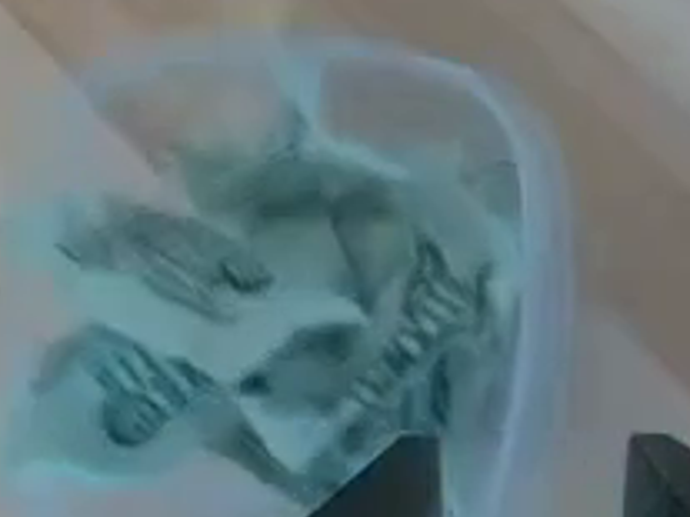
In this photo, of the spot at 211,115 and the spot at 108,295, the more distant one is the spot at 211,115.
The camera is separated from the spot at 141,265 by 16cm.
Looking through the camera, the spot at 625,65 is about 20cm away.
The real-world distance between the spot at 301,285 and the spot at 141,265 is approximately 2cm.
